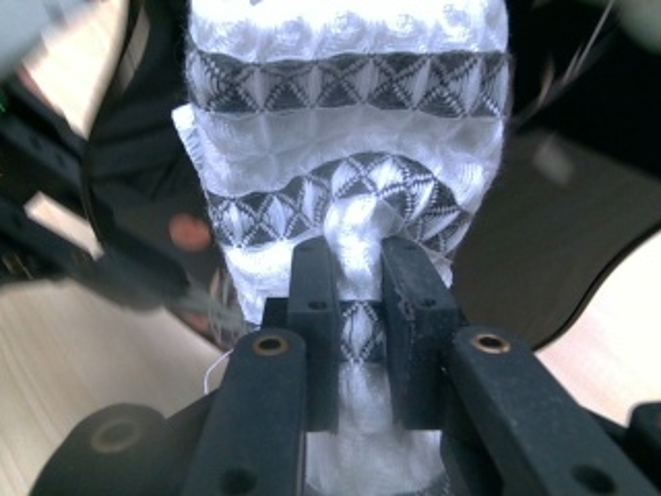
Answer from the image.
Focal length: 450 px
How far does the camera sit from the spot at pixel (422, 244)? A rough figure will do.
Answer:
106 mm
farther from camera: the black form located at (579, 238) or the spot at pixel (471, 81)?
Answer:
the black form located at (579, 238)
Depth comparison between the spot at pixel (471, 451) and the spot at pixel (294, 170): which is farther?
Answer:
the spot at pixel (294, 170)
